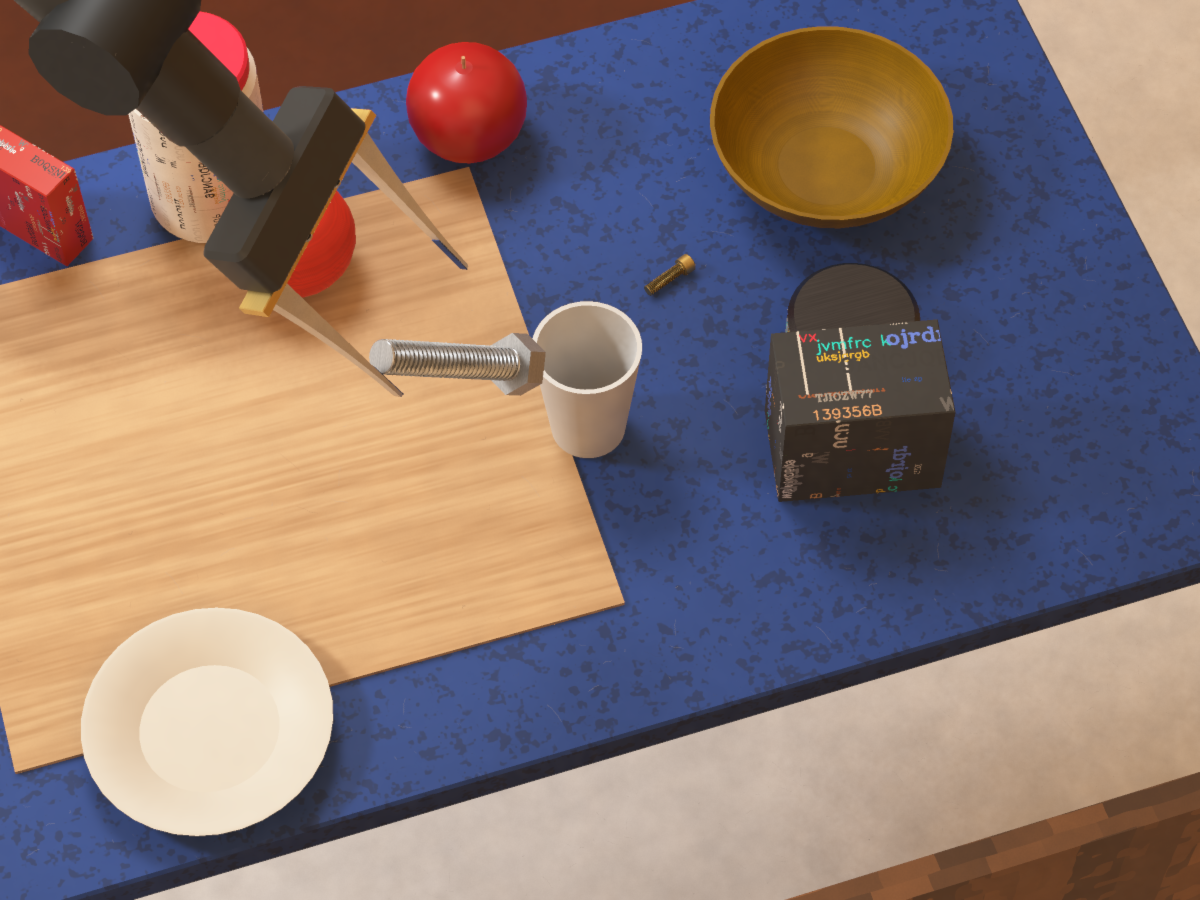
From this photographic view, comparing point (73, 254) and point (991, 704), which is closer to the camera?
point (73, 254)

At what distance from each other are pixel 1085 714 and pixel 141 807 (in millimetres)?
1298

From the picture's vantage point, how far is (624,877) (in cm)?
263.6

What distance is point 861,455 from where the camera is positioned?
1.733 meters

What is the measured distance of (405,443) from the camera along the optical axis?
1793 millimetres

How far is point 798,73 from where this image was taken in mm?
1917

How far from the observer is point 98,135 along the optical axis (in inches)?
94.96

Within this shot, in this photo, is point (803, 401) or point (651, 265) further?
point (651, 265)

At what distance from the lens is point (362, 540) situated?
1757 mm

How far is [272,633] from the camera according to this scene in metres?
1.707

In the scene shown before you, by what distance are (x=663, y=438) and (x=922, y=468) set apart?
16.6 cm

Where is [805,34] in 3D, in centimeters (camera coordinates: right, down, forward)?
(13.8, -27.9, 190.2)

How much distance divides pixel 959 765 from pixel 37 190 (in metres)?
1.223

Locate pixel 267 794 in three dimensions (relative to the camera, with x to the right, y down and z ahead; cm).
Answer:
(-19.4, 20.1, 165.5)

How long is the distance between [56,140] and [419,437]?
2.434 ft

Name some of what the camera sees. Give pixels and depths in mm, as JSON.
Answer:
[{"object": "box", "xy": [858, 410], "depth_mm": 1700}, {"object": "cup", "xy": [588, 362], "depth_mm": 1780}]

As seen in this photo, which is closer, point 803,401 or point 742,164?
point 803,401

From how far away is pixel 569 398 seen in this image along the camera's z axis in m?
1.713
